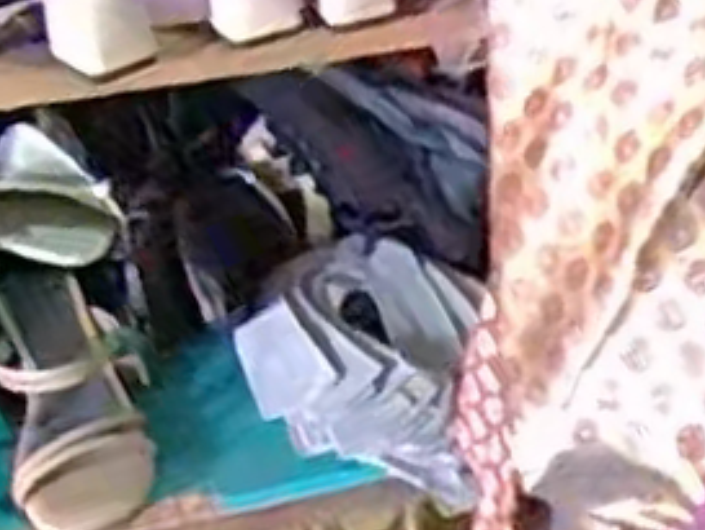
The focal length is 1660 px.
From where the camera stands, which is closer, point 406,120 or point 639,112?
point 639,112

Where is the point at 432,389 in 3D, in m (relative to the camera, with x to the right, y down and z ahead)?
(0.049, 0.075, 1.004)

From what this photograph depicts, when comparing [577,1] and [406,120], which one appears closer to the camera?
[577,1]

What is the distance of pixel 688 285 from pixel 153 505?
0.415m

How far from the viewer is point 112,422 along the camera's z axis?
1.013 meters

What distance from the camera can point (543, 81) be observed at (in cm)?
79.0

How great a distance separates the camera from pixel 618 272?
73.1cm

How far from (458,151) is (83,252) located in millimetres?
260

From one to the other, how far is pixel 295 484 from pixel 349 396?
65 millimetres

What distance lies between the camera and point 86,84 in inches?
38.40

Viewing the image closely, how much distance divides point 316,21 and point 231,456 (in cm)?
27.4

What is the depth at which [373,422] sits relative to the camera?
1014 millimetres

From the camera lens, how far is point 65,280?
1.058 meters

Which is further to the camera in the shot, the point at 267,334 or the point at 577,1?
the point at 267,334

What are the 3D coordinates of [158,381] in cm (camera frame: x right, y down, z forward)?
(-12.9, 7.8, 112.0)

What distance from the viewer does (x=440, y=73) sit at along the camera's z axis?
109.6 cm

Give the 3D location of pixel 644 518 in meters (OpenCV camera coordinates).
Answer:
(0.133, 0.115, 0.747)

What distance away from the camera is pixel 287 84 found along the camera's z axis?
3.676 feet

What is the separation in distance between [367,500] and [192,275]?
452 millimetres

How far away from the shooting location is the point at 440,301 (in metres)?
1.091

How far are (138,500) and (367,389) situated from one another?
15.3 centimetres
